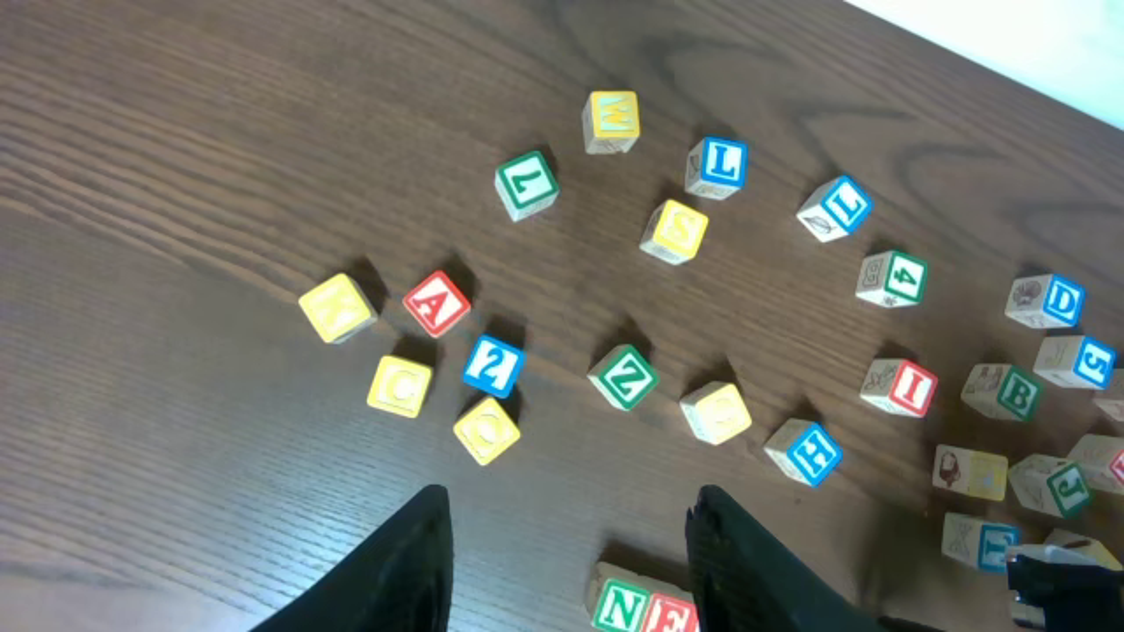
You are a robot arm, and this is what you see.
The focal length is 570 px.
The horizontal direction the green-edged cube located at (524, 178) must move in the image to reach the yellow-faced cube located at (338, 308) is left.
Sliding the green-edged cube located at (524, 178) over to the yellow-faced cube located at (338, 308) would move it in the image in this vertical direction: down.
